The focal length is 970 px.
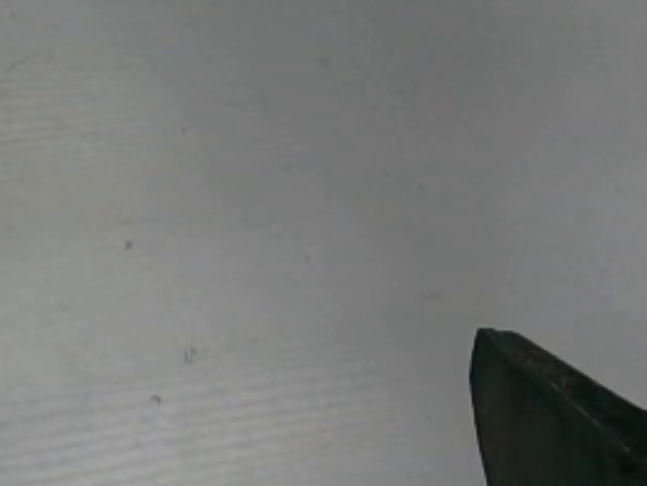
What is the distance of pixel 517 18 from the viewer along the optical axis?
1.352 feet

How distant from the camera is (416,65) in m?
0.390

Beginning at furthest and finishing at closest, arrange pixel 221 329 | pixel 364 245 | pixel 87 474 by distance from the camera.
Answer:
pixel 364 245
pixel 221 329
pixel 87 474

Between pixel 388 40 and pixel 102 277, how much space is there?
14.7 centimetres

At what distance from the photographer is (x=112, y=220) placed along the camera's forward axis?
33.4 cm

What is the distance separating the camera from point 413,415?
39.0 centimetres

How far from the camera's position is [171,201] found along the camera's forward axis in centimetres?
34.4

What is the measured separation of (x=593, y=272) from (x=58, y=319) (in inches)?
9.16

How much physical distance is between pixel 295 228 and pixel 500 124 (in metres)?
0.103

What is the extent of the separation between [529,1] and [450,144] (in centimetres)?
7.4

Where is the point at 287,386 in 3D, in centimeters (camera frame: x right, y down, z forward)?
(-1.4, 5.4, 36.4)

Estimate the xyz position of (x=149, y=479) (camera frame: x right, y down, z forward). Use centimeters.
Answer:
(-6.2, 8.4, 34.0)

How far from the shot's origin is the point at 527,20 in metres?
0.415

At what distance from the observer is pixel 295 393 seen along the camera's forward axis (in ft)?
1.200

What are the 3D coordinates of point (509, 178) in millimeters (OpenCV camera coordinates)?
(76, -27, 411)

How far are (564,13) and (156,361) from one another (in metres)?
0.229

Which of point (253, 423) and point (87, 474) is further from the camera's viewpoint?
point (253, 423)

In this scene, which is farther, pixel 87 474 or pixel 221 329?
pixel 221 329

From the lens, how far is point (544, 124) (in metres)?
0.419

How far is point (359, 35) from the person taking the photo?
378 mm

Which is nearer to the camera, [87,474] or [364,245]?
[87,474]

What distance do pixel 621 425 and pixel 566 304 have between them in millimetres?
326

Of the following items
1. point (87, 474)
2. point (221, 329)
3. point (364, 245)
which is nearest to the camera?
point (87, 474)
